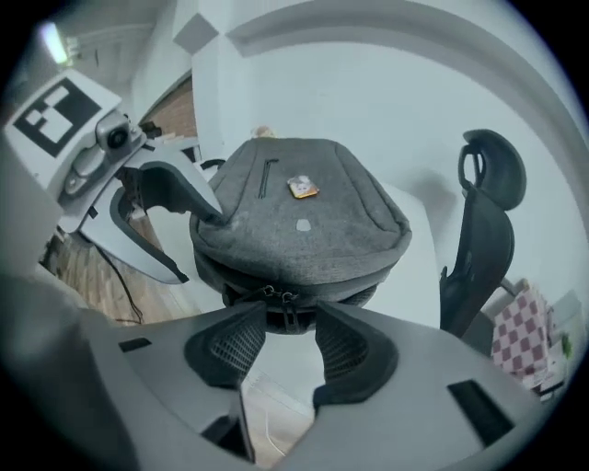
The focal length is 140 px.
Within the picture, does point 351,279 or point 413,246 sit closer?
point 351,279

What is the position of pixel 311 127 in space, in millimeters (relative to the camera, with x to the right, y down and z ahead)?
(92, -558, 625)

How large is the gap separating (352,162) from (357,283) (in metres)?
0.275

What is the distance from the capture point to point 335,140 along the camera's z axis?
0.606m

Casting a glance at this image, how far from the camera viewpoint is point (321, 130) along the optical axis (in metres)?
0.609

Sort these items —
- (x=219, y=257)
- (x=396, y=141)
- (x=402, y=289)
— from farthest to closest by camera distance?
(x=396, y=141)
(x=402, y=289)
(x=219, y=257)

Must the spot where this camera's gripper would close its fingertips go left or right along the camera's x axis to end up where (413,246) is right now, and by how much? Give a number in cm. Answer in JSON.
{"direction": "right", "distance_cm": 24.7}

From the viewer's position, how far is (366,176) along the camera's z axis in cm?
25.2

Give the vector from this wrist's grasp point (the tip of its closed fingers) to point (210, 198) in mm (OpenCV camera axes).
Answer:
(-79, -89, 22)

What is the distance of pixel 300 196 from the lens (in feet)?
0.728

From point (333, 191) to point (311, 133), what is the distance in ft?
2.050

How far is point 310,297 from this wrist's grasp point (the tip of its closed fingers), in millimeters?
24

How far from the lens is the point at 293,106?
0.594 metres

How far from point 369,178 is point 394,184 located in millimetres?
483

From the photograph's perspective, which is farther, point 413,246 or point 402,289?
point 413,246

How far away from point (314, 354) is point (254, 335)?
0.231 feet

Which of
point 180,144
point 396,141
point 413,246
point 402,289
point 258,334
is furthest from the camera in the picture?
point 180,144

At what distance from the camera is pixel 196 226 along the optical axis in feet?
0.458

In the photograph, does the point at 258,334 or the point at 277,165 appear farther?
the point at 277,165

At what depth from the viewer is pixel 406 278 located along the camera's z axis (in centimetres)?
17.8

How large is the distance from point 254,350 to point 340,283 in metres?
0.092

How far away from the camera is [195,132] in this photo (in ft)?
3.741

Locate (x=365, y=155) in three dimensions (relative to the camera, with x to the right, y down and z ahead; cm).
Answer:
(34.4, -37.2, 57.3)

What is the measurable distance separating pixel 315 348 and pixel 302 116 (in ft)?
2.910

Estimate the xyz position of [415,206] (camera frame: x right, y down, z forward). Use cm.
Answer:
(38.1, -8.5, 35.1)

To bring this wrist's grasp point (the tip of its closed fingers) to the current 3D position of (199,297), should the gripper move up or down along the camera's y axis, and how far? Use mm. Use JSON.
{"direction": "down", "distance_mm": 29}

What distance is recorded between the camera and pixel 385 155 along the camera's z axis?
1.715 feet
